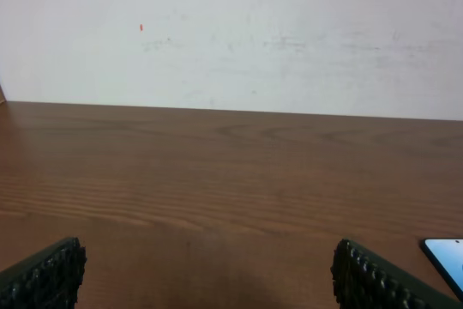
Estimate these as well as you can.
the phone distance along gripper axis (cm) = 13.9
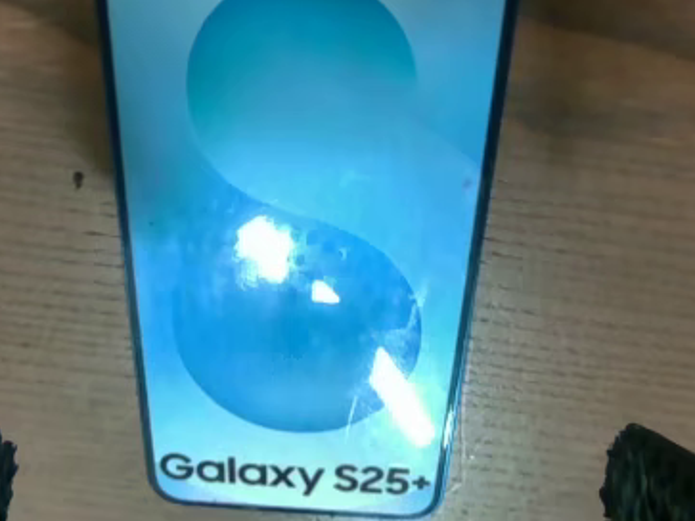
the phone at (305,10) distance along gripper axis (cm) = 4.5
